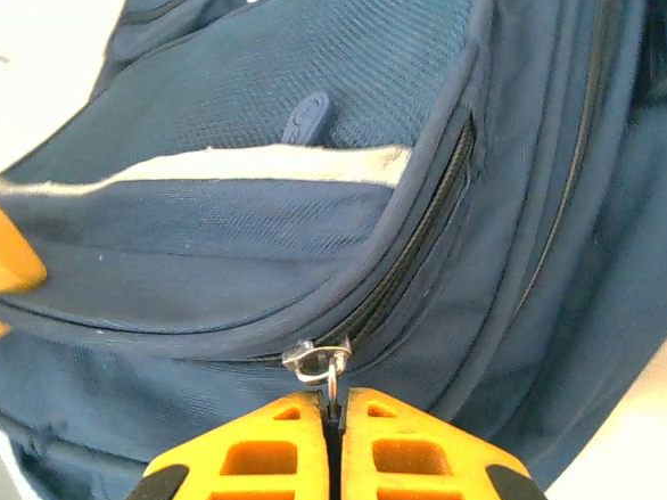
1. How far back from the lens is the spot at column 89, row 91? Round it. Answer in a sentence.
Measured from the camera, the spot at column 89, row 91 is 45 cm away.
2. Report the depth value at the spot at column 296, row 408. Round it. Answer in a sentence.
The estimated depth of the spot at column 296, row 408 from the camera is 8 cm.
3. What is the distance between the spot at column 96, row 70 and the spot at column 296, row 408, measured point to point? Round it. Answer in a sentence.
The 3D distance between the spot at column 96, row 70 and the spot at column 296, row 408 comes to 48 cm.
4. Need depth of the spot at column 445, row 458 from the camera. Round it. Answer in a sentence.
The estimated depth of the spot at column 445, row 458 from the camera is 7 cm.
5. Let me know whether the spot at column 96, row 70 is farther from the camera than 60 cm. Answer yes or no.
no
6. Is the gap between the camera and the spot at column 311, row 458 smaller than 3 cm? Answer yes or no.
no
